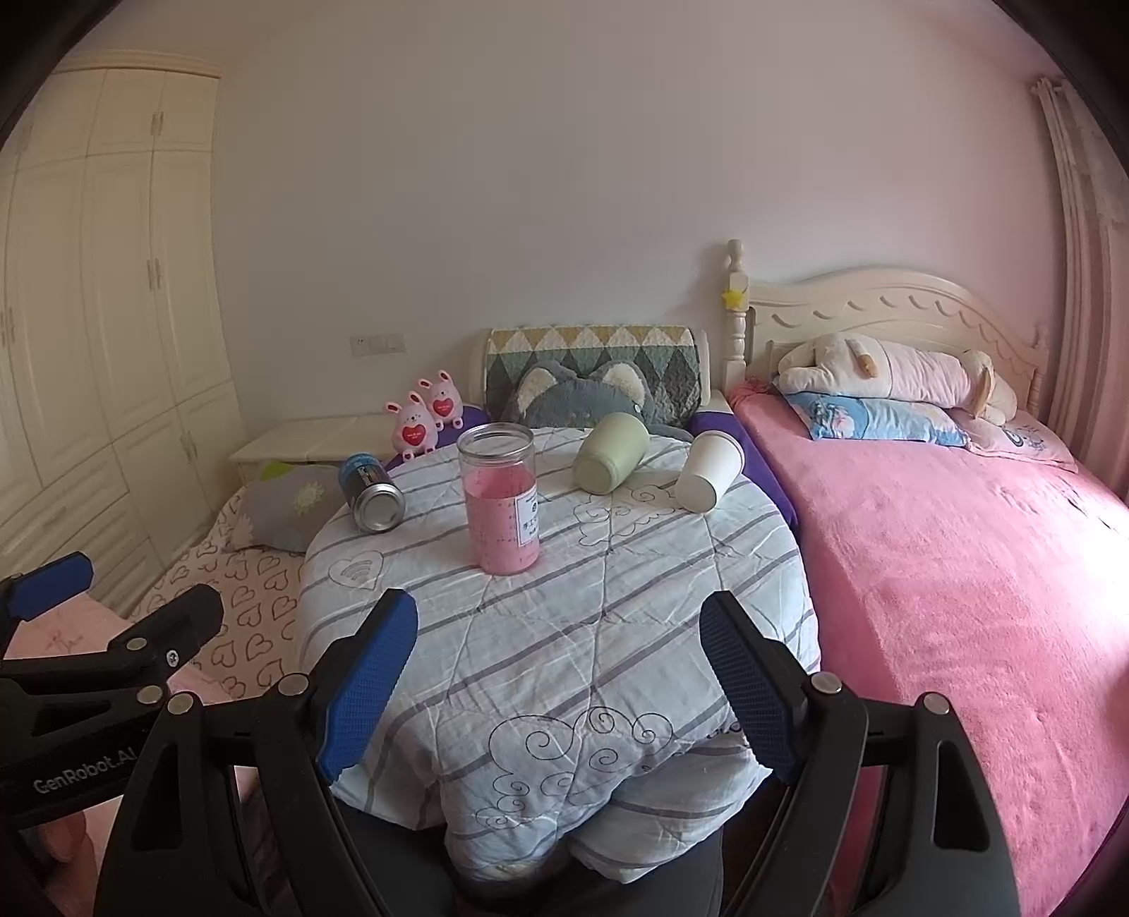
Is the pink jar narrow enough to fit in the gripper, which opens to 10 cm?
[A] No [B] Yes
[B]
Which direction, right or left, gets the tilted white paper cup over to the pink jar?
[A] right [B] left
[B]
